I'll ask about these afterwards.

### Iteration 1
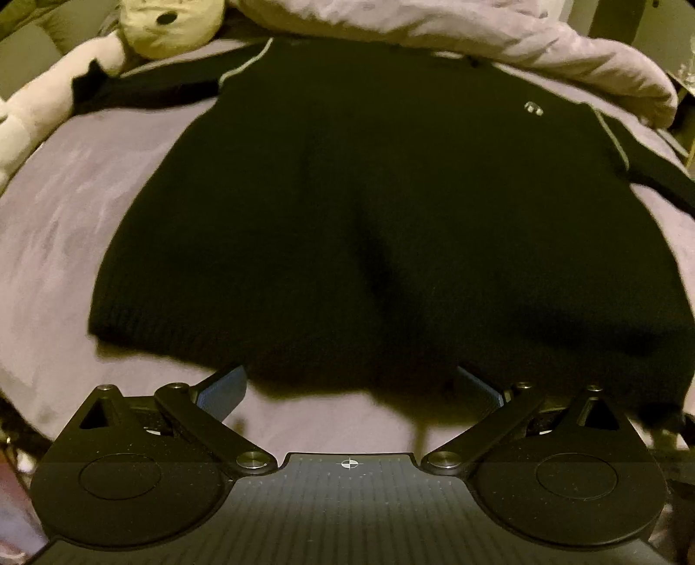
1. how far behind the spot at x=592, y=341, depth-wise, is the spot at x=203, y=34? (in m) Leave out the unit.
0.332
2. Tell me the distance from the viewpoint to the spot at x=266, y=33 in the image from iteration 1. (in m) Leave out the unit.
0.557

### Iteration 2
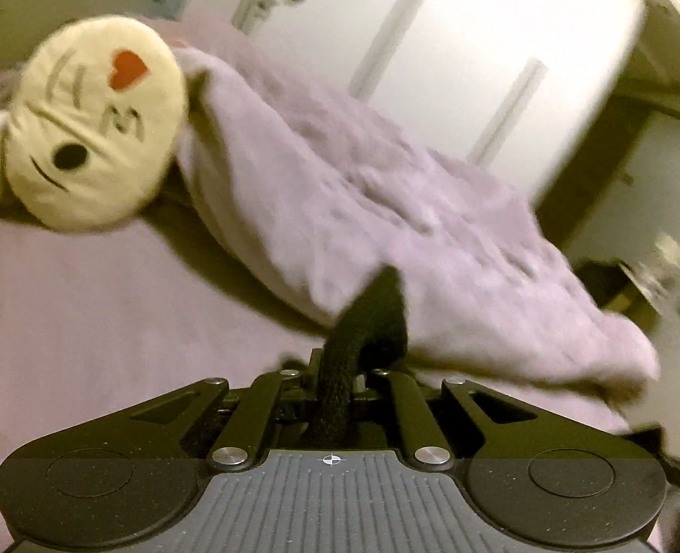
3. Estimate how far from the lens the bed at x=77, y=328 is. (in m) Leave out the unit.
0.274
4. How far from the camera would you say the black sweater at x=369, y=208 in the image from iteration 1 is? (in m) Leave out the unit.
0.227
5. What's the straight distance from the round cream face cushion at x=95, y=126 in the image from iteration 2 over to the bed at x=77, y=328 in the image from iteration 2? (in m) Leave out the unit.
0.242
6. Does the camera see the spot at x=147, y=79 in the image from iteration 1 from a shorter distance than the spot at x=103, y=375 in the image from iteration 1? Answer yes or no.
no
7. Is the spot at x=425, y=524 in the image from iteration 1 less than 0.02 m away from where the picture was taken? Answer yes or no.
no
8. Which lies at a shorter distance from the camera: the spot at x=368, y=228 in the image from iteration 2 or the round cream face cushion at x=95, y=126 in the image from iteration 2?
round cream face cushion at x=95, y=126 in the image from iteration 2
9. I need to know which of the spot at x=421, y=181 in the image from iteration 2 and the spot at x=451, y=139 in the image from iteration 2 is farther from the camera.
spot at x=451, y=139 in the image from iteration 2
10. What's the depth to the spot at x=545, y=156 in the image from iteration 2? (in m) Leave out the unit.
1.730
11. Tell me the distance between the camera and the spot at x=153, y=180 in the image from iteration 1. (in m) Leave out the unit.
0.238
